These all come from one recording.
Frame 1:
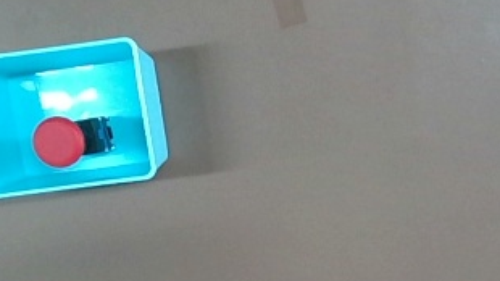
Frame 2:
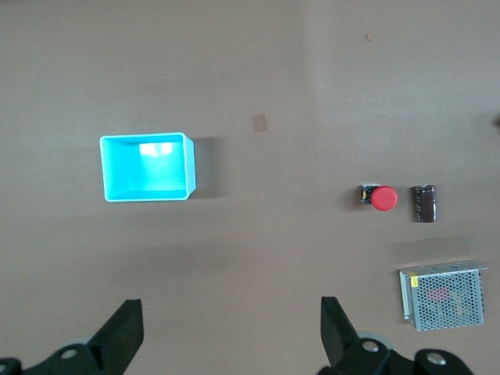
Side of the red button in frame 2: right.
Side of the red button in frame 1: left.
